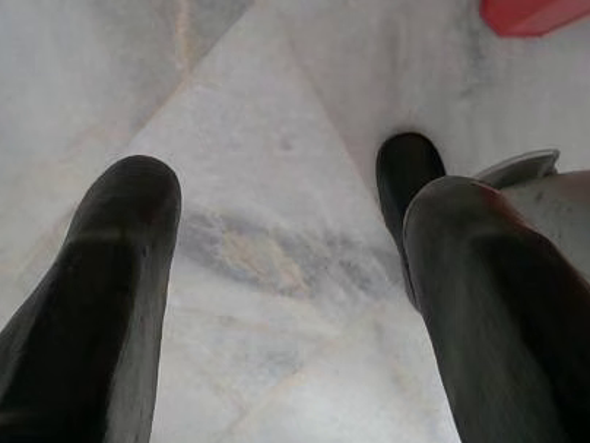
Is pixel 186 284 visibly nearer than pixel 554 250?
No

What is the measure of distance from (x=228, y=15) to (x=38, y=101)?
249 mm

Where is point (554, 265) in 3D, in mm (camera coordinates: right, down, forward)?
(32, 5, 76)

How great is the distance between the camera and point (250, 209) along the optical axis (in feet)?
2.22

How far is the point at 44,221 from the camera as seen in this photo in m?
0.71

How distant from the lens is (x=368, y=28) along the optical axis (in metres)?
0.62

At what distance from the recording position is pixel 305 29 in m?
0.63

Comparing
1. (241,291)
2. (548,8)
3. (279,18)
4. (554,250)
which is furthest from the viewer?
(241,291)

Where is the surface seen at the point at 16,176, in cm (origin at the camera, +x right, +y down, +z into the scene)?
(-33.9, -5.4, 69.8)

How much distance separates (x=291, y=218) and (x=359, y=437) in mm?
268

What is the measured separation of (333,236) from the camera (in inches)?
26.51

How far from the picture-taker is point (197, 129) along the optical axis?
26.12 inches

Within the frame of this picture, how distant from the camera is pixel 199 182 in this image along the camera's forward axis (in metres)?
0.68

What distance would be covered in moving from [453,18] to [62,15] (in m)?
0.43

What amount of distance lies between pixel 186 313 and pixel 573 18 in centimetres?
50.5

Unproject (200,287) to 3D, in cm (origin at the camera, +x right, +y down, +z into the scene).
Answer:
(-11.1, 7.6, 70.0)

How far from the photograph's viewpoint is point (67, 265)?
2.86 inches

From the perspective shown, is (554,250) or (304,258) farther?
(304,258)

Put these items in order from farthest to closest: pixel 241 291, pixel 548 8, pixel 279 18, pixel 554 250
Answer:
1. pixel 241 291
2. pixel 279 18
3. pixel 548 8
4. pixel 554 250

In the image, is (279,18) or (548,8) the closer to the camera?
(548,8)

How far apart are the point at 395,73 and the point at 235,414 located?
1.428 feet

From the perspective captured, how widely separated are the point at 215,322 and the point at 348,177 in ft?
0.76

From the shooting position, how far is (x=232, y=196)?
675 mm
